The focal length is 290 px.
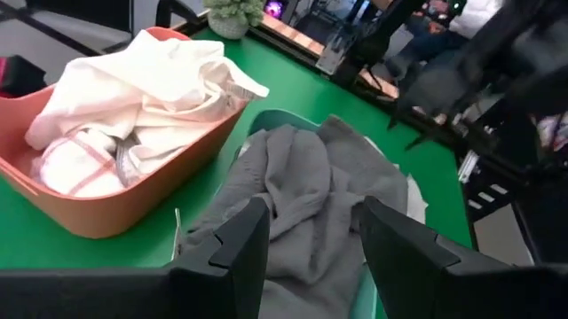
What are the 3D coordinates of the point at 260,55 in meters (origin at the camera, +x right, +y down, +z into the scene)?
(-0.065, -0.264, 0.708)

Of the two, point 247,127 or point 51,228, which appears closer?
point 51,228

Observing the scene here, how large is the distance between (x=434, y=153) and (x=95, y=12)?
217.5 cm

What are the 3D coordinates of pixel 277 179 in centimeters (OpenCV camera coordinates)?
(-1.0, 1.9, 31.7)

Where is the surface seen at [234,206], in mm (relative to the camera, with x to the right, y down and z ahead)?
(-51, 44, 282)

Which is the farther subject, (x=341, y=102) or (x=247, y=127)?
(x=341, y=102)

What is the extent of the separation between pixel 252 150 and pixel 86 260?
0.215m

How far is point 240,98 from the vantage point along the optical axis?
1.170 ft

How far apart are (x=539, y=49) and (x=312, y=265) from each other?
11.30 inches

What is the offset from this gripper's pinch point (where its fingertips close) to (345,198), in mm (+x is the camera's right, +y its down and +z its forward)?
(50, 18, 182)

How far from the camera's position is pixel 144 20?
2120 millimetres

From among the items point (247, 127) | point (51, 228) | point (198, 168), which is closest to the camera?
point (51, 228)

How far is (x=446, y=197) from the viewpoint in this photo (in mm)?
629

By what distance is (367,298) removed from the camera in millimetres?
282

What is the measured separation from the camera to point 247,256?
70mm

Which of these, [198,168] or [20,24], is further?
[20,24]

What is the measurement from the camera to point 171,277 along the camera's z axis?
0.035 m

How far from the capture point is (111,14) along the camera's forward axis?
6.070 feet

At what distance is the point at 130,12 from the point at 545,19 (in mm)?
2205

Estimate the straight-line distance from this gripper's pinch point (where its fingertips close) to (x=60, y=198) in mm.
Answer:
228

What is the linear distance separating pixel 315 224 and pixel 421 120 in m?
0.638

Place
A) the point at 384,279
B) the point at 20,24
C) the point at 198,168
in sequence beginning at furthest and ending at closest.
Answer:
the point at 20,24, the point at 198,168, the point at 384,279

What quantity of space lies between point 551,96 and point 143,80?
40.2 cm

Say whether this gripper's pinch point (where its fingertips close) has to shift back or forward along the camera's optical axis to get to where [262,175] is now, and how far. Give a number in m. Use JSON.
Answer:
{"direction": "forward", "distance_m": 0.208}

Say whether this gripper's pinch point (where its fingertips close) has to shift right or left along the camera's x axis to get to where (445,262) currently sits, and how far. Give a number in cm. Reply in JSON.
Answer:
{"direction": "right", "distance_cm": 2.3}

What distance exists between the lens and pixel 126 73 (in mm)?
312

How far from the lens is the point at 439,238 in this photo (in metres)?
0.071
